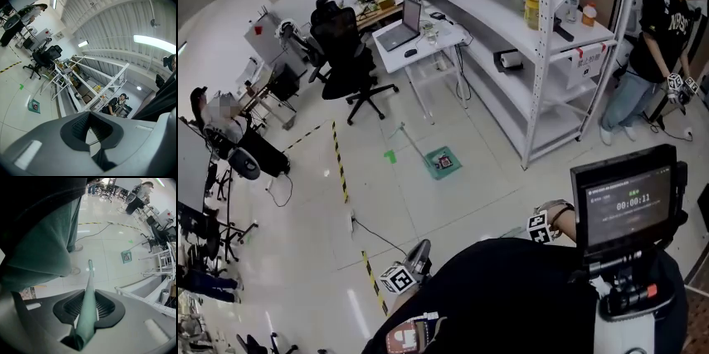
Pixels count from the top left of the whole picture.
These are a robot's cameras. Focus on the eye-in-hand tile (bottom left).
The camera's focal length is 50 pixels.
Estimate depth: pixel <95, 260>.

90.7 cm

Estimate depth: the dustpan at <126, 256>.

90.4 cm

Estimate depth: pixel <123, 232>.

100.4 cm

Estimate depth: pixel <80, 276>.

87.1 cm

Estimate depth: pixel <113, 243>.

95.6 cm

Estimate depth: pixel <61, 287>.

84.4 cm

